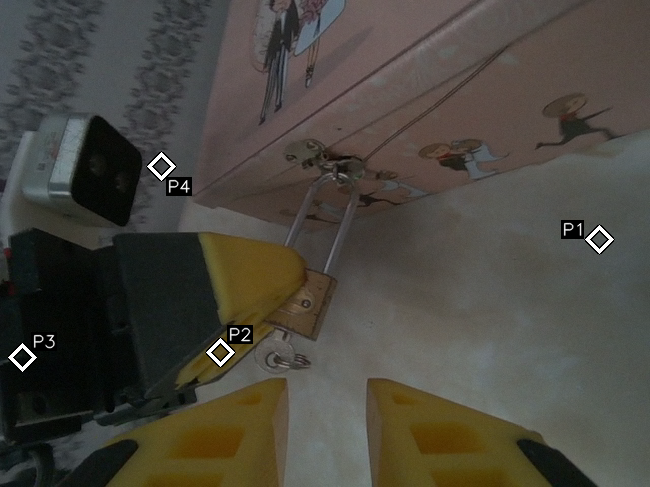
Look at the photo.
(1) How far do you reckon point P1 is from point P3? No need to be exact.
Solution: The straight-line distance between point P1 and point P3 is 7 in.
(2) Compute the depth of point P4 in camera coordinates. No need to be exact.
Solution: From the lens, point P4 is about 24 in away.
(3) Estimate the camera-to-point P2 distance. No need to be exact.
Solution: The estimated depth of point P2 from the camera is 6 in.
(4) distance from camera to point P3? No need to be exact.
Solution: Measured from the camera, point P3 is 5 in away.
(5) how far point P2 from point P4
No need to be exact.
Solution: Measured point to point, point P2 and point P4 are 21 in apart.
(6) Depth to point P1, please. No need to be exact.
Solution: Along the camera's viewing axis, point P1 is 5 in out.
